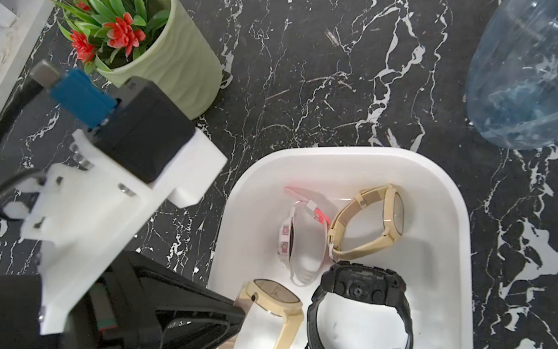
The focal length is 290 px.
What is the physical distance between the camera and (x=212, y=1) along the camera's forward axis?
45.3 centimetres

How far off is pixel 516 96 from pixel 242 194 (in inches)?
8.11

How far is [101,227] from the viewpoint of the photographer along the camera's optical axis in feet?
0.378

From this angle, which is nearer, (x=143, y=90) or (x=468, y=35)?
(x=143, y=90)

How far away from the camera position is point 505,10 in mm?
182

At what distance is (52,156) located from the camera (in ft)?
1.489

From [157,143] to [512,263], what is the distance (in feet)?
0.805

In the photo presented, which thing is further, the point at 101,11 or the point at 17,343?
the point at 101,11

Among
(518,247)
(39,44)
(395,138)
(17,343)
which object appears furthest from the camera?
(39,44)

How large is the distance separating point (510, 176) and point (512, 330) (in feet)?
0.360

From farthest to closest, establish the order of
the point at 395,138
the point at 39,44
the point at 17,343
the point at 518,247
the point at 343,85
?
the point at 39,44 > the point at 343,85 > the point at 395,138 > the point at 518,247 > the point at 17,343

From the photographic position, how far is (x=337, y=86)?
1.039ft

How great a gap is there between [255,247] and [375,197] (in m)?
0.108

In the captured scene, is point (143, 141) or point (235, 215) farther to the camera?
point (235, 215)

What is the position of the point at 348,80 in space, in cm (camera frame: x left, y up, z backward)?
(-7.6, 9.3, -31.5)

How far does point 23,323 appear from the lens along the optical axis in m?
0.111

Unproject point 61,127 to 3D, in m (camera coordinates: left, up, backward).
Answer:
(0.316, 0.062, -0.473)

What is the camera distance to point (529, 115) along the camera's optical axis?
19.5cm

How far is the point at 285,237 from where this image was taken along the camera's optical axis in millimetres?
231

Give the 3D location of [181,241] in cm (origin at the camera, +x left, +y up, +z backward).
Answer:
(10.1, -6.7, -31.6)

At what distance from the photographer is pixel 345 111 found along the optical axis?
0.991 ft

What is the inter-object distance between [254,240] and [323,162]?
0.082 m

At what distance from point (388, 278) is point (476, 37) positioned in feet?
0.796
